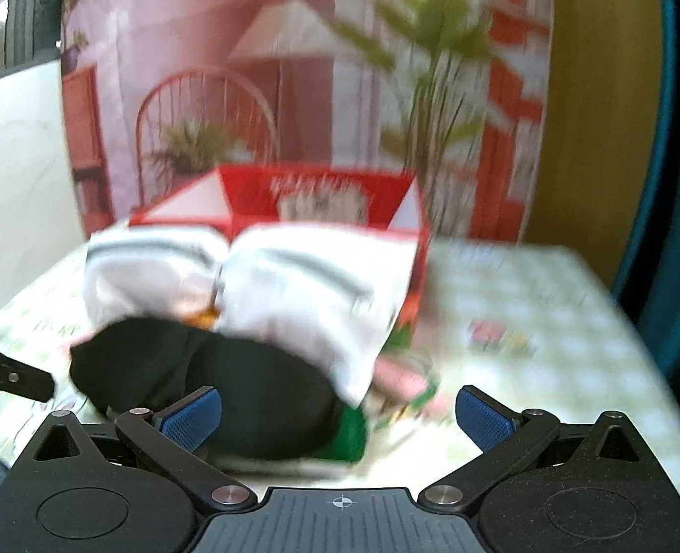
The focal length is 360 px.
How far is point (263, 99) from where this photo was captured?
2.174ft

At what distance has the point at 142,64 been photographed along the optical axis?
26.58 inches

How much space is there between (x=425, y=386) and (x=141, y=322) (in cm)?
23.8

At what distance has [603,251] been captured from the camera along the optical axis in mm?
621

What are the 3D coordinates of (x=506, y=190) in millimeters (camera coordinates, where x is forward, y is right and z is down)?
(620, 311, -165)

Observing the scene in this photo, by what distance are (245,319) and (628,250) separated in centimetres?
75.4

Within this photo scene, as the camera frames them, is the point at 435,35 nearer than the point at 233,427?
No

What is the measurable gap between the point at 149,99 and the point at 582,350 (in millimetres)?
976

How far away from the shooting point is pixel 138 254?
25.3cm

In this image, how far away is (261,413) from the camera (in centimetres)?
21.2

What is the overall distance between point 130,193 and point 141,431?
0.988 meters

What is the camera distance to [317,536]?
44 millimetres

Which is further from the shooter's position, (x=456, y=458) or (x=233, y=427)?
(x=456, y=458)

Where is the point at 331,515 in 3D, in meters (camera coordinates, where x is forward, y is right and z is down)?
(0.049, -0.001, 0.038)

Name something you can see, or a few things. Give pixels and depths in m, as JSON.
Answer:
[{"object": "printed backdrop", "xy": [307, 61], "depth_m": 0.605}]

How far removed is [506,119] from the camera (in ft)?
1.836

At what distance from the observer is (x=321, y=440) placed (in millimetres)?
211

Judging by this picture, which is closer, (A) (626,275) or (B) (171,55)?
(A) (626,275)
